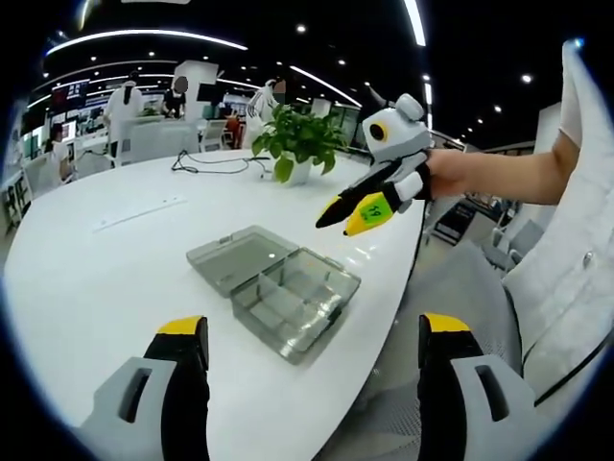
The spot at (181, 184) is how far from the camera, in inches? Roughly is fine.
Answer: Looks like 22 in.
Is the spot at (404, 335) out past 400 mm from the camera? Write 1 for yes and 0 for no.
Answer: 0
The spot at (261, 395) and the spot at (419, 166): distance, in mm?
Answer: About 301 mm apart.
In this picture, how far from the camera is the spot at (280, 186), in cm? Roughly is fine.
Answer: 73 cm from the camera.
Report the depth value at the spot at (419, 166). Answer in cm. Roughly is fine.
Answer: I'd say 19 cm.
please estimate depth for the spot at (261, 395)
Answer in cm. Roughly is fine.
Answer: It's 16 cm away.
